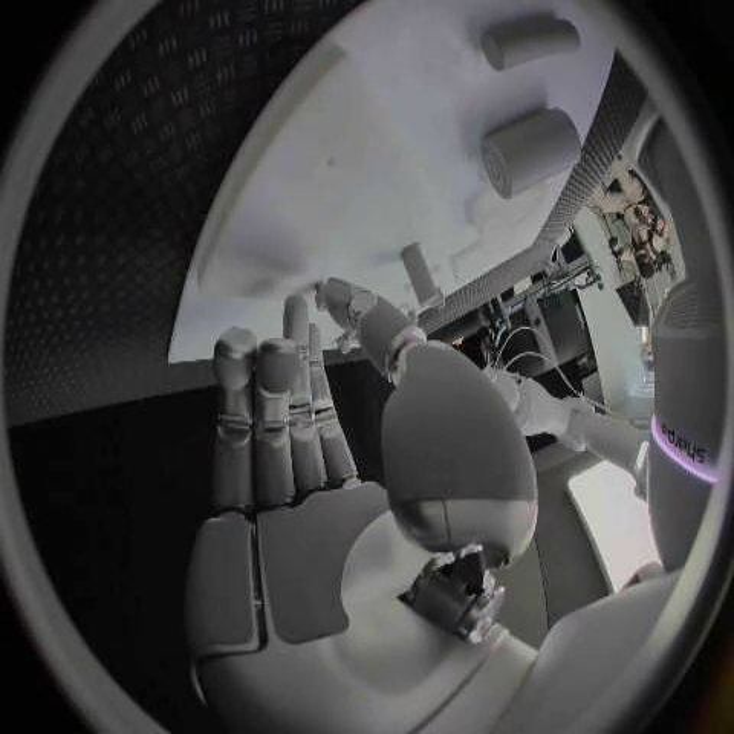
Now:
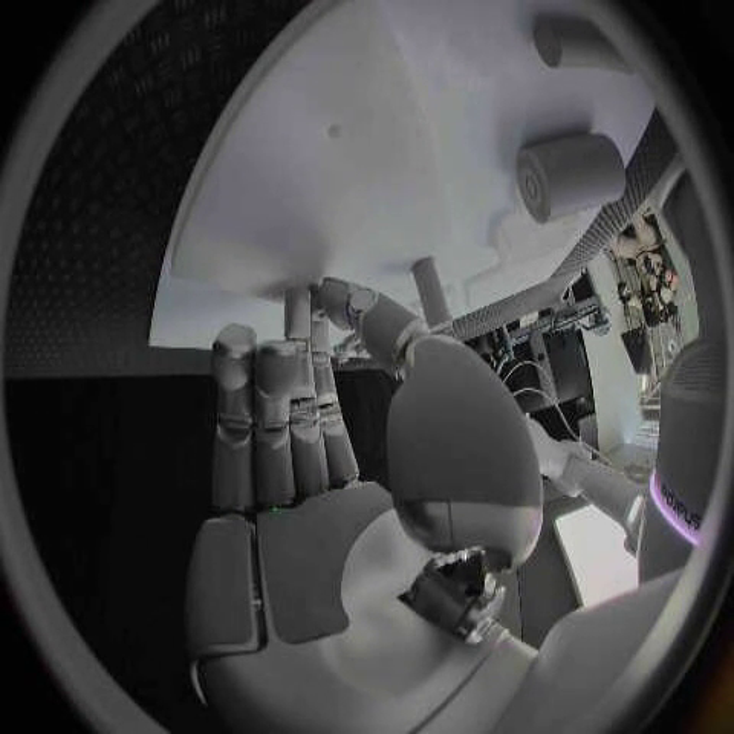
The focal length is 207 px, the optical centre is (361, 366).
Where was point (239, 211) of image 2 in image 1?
[256, 231]
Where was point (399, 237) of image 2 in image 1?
[387, 232]
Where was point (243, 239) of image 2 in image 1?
[259, 253]
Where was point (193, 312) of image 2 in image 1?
[209, 324]
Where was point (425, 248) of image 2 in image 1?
[411, 236]
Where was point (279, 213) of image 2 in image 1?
[288, 228]
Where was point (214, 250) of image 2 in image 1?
[234, 265]
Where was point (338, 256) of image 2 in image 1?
[338, 257]
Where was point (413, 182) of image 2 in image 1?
[394, 187]
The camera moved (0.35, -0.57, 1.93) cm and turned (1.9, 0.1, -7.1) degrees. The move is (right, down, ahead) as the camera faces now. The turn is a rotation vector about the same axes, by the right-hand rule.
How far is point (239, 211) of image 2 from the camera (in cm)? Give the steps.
In image 1: (256, 231)
Lens distortion: too large to triangulate
Depth: about 5.7 cm
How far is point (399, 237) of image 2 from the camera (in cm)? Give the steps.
In image 1: (387, 232)
Lens distortion: too large to triangulate
Depth: about 10.0 cm
